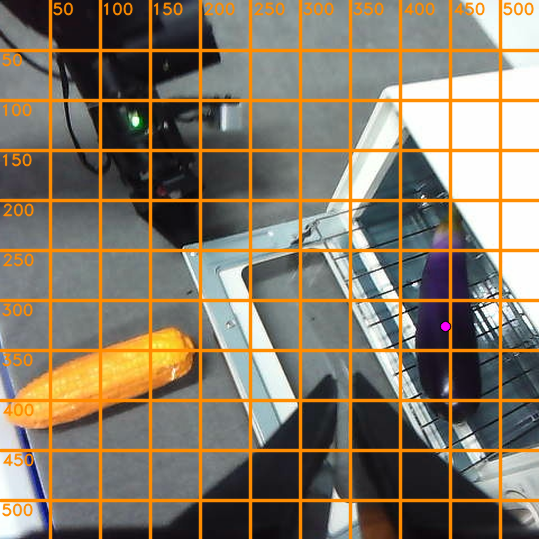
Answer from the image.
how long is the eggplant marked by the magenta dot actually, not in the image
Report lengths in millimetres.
175 mm.

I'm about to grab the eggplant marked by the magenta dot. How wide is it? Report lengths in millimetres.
47 mm.

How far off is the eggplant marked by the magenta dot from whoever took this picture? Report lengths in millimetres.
418 mm.

